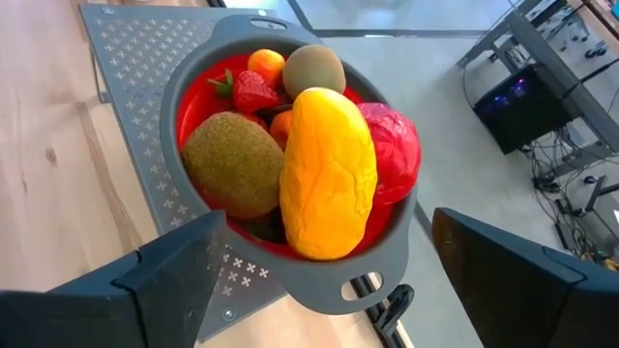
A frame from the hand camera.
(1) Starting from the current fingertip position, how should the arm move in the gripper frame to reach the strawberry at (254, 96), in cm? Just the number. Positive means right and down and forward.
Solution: -5.1, -2.6, +14.7
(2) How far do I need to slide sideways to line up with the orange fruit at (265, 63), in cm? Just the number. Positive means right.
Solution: -4.5
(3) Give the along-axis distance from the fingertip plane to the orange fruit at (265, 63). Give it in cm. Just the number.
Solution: 17.0
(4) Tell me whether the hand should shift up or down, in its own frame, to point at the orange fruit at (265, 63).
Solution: up
